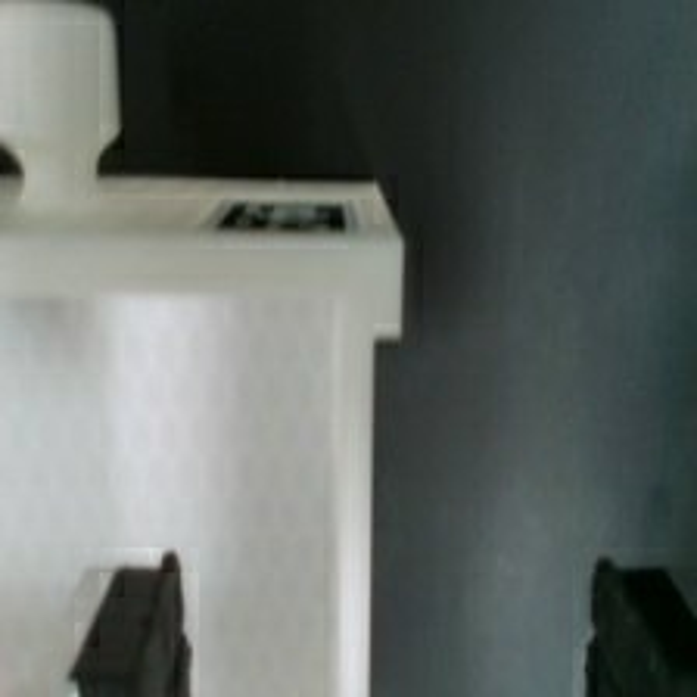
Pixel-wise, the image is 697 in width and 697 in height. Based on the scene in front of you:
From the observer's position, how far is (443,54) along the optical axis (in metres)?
0.105

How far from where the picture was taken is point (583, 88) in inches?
4.21

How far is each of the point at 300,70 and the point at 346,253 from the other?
0.154ft

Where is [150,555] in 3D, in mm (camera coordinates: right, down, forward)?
(-49, 29, 118)

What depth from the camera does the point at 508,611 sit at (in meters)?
0.126

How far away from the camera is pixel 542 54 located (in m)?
0.106

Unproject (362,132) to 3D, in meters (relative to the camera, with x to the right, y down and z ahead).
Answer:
(0.002, -0.026, 0.107)

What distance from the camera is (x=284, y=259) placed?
66mm

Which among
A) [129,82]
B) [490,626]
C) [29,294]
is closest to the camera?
[29,294]

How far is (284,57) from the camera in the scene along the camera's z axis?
104 mm

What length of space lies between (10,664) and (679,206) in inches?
6.72

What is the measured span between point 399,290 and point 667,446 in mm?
89

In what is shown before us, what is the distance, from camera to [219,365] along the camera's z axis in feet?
0.369

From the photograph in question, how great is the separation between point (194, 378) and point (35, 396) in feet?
0.117

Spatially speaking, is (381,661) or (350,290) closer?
(350,290)

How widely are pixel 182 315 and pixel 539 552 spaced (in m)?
0.092

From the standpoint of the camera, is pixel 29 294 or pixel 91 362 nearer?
pixel 29 294

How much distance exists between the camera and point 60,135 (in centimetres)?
7.6

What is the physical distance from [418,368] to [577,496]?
0.044 metres

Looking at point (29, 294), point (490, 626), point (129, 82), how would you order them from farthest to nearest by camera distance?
point (490, 626) > point (129, 82) > point (29, 294)

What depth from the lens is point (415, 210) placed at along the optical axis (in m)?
0.110

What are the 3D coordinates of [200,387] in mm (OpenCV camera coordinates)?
(-35, 6, 113)

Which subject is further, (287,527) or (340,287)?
(287,527)
